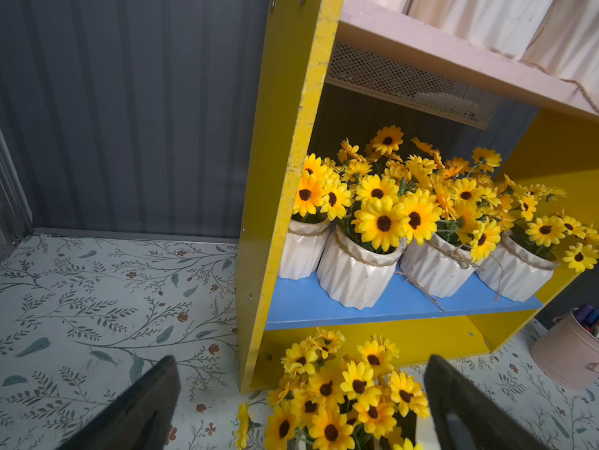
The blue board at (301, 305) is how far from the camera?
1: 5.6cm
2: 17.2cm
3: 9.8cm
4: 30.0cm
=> 4
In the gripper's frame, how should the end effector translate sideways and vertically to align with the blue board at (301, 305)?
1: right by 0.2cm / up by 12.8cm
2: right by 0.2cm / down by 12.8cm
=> 2
